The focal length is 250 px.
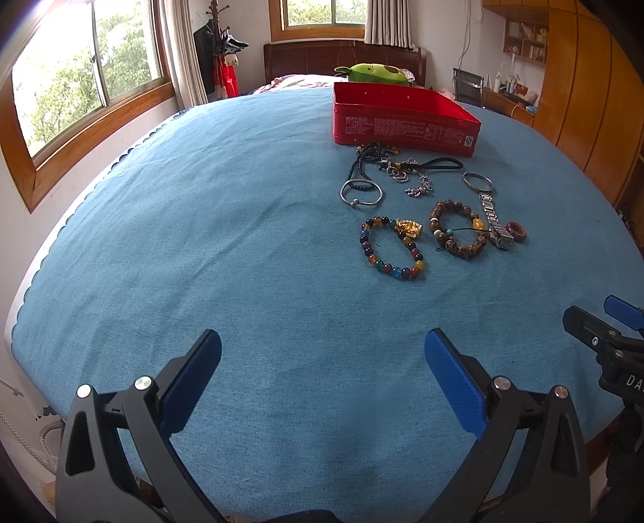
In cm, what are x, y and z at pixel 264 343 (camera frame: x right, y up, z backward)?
(-4.1, -5.5, -16.3)

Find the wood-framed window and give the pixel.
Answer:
(81,81)

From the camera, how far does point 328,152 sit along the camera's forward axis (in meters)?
0.332

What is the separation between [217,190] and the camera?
0.280 meters

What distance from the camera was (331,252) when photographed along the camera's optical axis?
213 mm

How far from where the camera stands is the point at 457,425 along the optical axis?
0.119 m

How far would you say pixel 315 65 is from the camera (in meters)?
2.058

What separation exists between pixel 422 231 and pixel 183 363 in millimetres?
224

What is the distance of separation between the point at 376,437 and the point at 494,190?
34.0 centimetres

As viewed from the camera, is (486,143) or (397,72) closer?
(486,143)

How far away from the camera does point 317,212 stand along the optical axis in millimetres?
246

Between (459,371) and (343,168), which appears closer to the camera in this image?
(459,371)

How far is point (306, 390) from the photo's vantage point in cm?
14.3

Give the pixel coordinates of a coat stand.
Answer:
[217, 48]

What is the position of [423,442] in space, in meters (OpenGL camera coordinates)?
(0.062, -0.111, -0.116)

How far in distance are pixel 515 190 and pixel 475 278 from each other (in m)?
0.228

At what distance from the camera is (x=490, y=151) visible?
37.1 cm

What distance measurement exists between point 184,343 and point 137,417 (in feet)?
0.423

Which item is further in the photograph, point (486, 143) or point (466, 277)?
point (486, 143)
